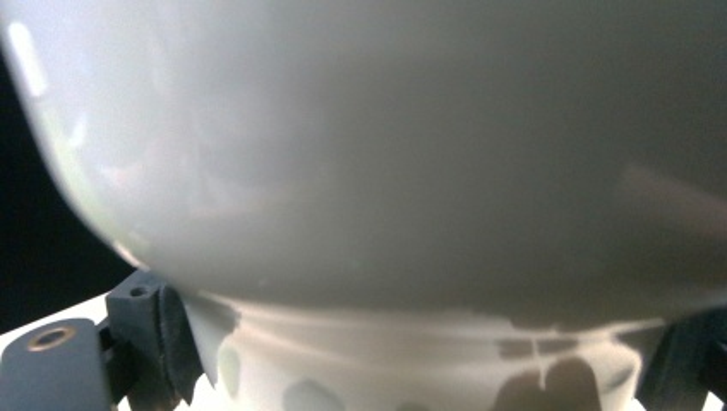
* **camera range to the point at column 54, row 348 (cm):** 6.2
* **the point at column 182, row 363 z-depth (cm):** 7.5
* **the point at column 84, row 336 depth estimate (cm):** 6.5
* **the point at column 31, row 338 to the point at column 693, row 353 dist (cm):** 11.9
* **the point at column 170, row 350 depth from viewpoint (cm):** 7.2
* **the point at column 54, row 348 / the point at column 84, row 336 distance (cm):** 0.4
